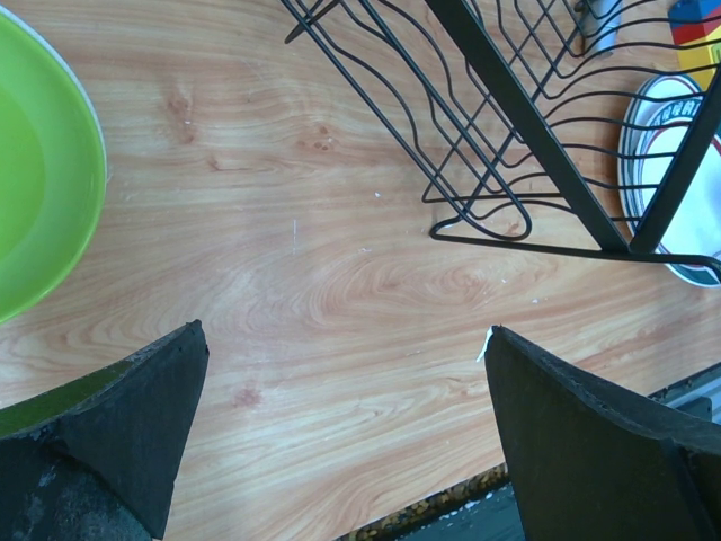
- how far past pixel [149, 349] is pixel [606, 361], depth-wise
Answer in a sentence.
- Pixel [606, 361] is 398 mm farther back.
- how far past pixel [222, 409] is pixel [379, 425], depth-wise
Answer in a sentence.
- Pixel [379, 425] is 64 mm farther back.
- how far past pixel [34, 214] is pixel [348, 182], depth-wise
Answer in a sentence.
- Pixel [348, 182] is 107 mm farther back.
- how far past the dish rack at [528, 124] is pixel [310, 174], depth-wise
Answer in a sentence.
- Pixel [310, 174] is 110 mm farther back.
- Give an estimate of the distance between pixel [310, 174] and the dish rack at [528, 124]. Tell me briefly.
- Approximately 151 mm.
